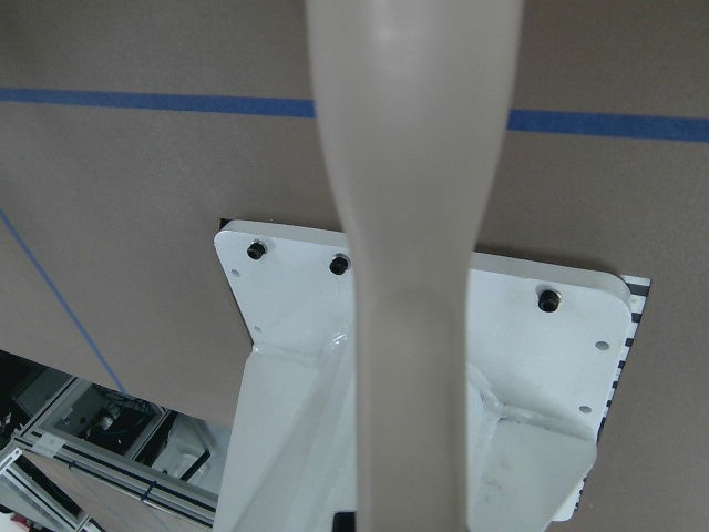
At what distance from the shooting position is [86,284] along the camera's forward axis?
498mm

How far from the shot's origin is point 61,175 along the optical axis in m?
0.396

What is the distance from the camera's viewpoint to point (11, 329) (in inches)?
26.12

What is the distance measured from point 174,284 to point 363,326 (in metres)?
0.279

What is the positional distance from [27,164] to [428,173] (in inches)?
13.67

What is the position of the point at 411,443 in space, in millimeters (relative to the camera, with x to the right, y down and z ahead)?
(16, 52, 147)

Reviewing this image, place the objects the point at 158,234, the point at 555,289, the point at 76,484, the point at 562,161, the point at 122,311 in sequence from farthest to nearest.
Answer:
the point at 76,484 → the point at 122,311 → the point at 158,234 → the point at 555,289 → the point at 562,161

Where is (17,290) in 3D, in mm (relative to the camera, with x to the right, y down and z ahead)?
(-381, 30, 575)

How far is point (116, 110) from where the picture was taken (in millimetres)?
324

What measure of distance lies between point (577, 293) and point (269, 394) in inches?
9.02

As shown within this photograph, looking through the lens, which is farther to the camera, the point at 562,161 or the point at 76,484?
the point at 76,484

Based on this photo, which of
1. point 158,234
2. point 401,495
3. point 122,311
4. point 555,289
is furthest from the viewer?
point 122,311

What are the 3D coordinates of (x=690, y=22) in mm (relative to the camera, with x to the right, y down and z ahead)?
(118, -85, 180)

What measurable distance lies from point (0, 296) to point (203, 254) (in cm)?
37.8

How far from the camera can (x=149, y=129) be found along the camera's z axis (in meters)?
0.323

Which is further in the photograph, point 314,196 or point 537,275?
point 314,196

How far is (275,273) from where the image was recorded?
0.345 meters

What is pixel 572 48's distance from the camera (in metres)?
0.200

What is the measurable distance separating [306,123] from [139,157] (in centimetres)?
14.0

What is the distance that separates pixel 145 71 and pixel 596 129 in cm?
24.2

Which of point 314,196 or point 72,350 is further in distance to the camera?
point 72,350

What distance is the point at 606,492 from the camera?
0.384 meters

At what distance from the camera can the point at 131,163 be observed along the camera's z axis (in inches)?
13.87
